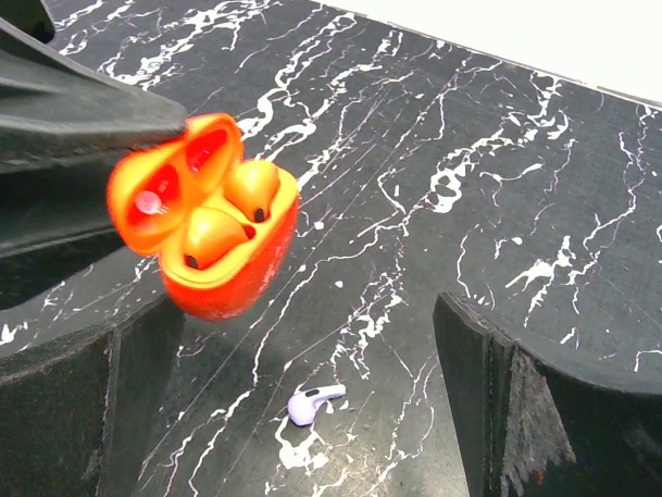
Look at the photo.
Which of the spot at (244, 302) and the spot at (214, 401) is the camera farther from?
The spot at (214, 401) is the more distant one.
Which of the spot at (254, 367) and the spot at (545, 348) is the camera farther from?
The spot at (254, 367) is the more distant one.
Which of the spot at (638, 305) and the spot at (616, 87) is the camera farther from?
The spot at (616, 87) is the more distant one.
